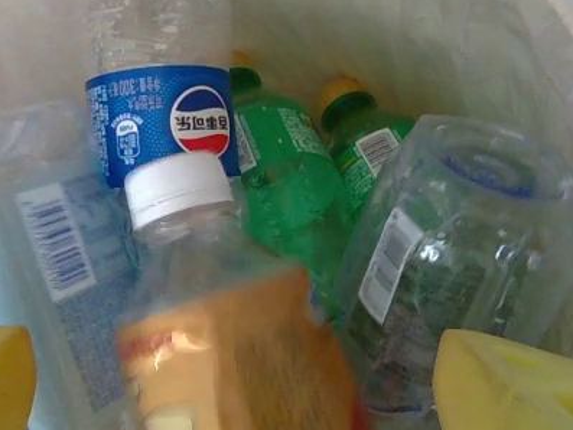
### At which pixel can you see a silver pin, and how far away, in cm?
I don't see a silver pin.

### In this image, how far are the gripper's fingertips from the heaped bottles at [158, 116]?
The gap is 11.4 cm.

